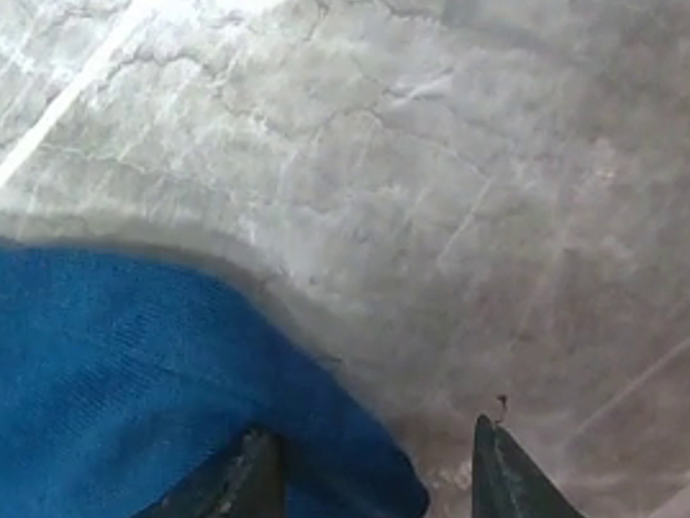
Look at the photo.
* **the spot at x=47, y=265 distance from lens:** 138 mm.
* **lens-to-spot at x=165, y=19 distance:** 130 mm.
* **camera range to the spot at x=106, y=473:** 150 mm.
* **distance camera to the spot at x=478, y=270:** 149 mm.
